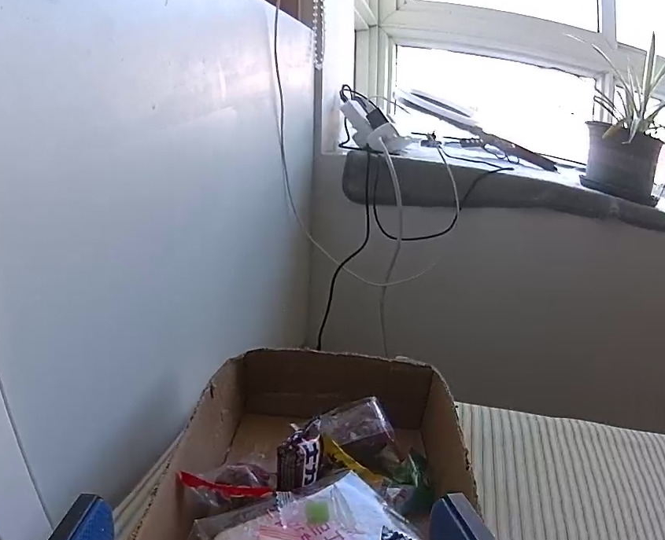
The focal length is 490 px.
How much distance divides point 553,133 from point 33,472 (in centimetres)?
153.2

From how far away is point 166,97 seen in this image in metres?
0.324

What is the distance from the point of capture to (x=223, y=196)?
17.45 inches

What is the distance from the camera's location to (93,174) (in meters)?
0.254

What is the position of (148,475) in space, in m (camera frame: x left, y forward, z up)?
(0.135, 0.313, -0.149)

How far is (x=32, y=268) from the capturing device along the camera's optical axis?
21.0cm

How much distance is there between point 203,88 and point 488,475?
0.387m

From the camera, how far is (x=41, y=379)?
219 mm

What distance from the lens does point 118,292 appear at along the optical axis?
29.1 cm

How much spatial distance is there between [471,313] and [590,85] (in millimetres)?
1060

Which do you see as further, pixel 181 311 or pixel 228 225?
pixel 228 225

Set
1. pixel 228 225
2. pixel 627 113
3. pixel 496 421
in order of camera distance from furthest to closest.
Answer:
pixel 627 113 → pixel 228 225 → pixel 496 421

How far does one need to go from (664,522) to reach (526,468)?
137mm

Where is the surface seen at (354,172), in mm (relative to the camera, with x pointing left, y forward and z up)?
(-35, 734, 150)

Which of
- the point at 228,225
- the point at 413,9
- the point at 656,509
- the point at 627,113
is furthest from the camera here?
the point at 413,9

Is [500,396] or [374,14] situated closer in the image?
[500,396]

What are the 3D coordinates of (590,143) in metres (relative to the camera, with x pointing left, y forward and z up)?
(-0.438, 0.725, 0.234)

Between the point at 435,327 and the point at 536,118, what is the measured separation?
960mm

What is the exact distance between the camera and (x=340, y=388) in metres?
0.390

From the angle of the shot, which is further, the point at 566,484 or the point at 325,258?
the point at 325,258

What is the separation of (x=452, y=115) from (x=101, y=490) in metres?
1.106

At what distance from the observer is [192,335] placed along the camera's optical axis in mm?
406

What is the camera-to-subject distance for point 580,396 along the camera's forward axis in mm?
728
